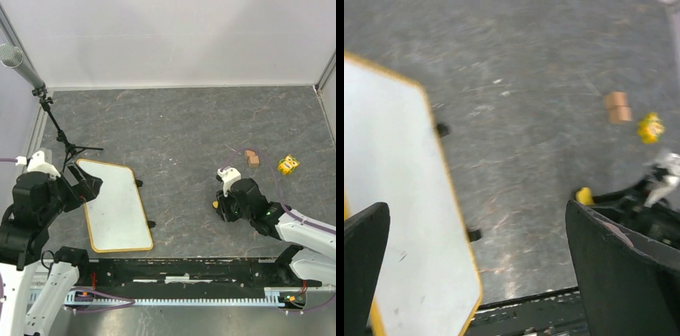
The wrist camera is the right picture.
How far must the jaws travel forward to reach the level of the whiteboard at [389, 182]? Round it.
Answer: 0.09 metres
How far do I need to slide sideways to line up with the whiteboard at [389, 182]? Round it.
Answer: Left by 0.08 metres
